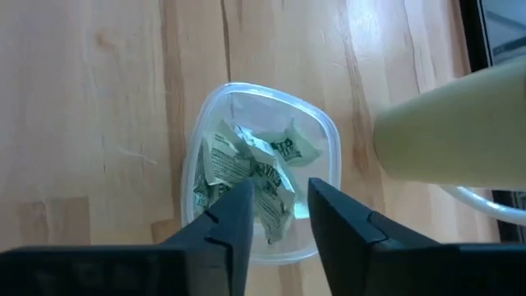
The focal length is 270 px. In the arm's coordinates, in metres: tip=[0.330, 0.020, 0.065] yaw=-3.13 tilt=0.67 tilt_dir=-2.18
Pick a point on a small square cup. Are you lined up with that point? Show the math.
Small square cup: at (260, 173)
Where the gripper would land if it went straight down: (227, 192)
Gap right in the picture ≈ 0.003 m
Gap up in the picture ≈ 0.010 m
Picture right, in the arm's axes = (cos(yaw), sin(yaw)) = (cos(-3.13), sin(-3.13)) = (-1.000, -0.012)
Picture up, in the arm's axes = (-sin(yaw), cos(yaw)) = (0.012, -1.000)
Move = gap right * picture right + gap up * picture up = 0.003 * (-1.000, -0.012) + 0.010 * (0.012, -1.000) = (-0.003, -0.010) m
New position = tip + move = (0.330, 0.020) + (-0.003, -0.010) = (0.327, 0.010) m
Distance to move = sqrt((-0.003)^2 + (-0.010)^2) = 0.010 m
Lined up (within 0.02 m)? 0.010 < 0.02, so yes
